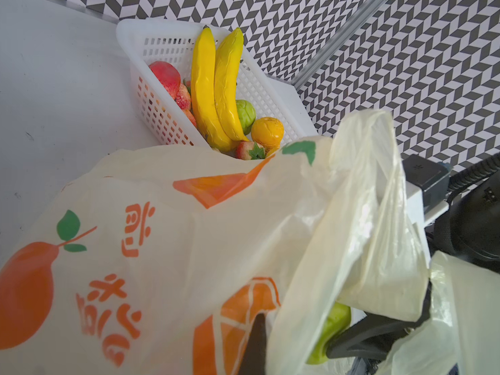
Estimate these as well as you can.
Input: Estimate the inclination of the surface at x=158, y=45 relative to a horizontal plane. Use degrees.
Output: 78 deg
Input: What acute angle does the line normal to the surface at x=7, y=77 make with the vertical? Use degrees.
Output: 0 deg
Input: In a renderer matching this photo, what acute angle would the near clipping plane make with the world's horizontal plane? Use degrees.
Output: 49 deg
